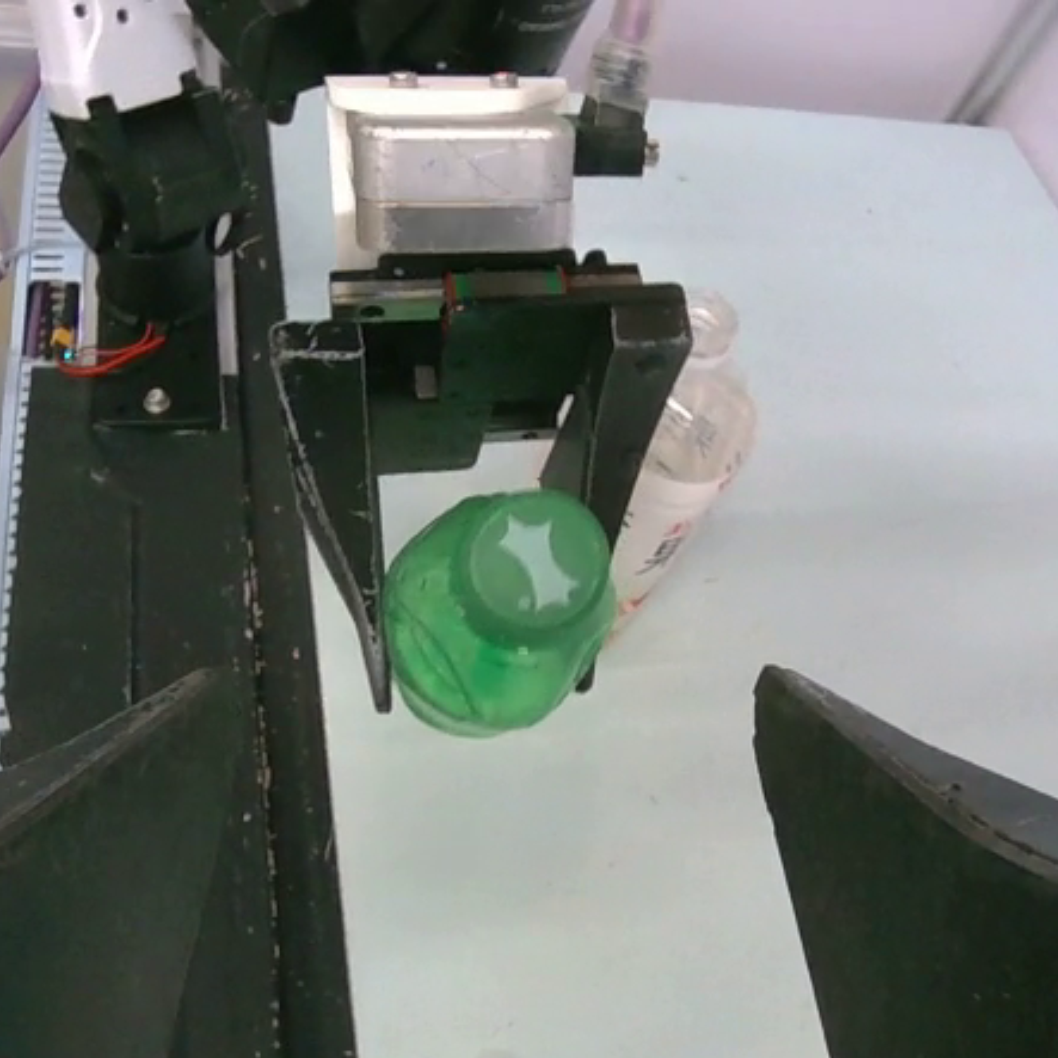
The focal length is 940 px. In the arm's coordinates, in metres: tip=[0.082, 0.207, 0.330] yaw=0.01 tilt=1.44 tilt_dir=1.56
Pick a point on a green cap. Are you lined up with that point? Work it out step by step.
Green cap: pixel (533, 562)
Going straight down, the gripper lands at: (355, 984)
Error right in the image ≈ 0.010 m
Error up in the image ≈ 0.032 m
Image right, in the arm's axes = (cos(yaw), sin(yaw)) = (cos(0.01), sin(0.01)) = (1.000, 0.010)
Image up, in the arm's axes = (-sin(yaw), cos(yaw)) = (-0.010, 1.000)
Move = error right · image right + error up · image up = 0.010 · (1.000, 0.010) + 0.032 · (-0.010, 1.000) = (0.010, 0.032) m
Target = tip + move = (0.082, 0.207) + (0.010, 0.032) = (0.092, 0.239) m
Distance to move = √(0.010² + 0.032²) = 0.034 m
Lined up (within 0.02 m)? 0.034 ≥ 0.02, so no
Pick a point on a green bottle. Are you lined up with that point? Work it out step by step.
Green bottle: pixel (497, 595)
Going straight down, the gripper lands at: (355, 984)
Error right in the image ≈ 0.004 m
Error up in the image ≈ 0.027 m
Image right, in the arm's axes = (cos(yaw), sin(yaw)) = (cos(0.01), sin(0.01)) = (1.000, 0.010)
Image up, in the arm's axes = (-sin(yaw), cos(yaw)) = (-0.010, 1.000)
Move = error right · image right + error up · image up = 0.004 · (1.000, 0.010) + 0.027 · (-0.010, 1.000) = (0.004, 0.027) m
Target = tip + move = (0.082, 0.207) + (0.004, 0.027) = (0.086, 0.234) m
Distance to move = √(0.004² + 0.027²) = 0.027 m
Lined up (within 0.02 m)? 0.027 ≥ 0.02, so no
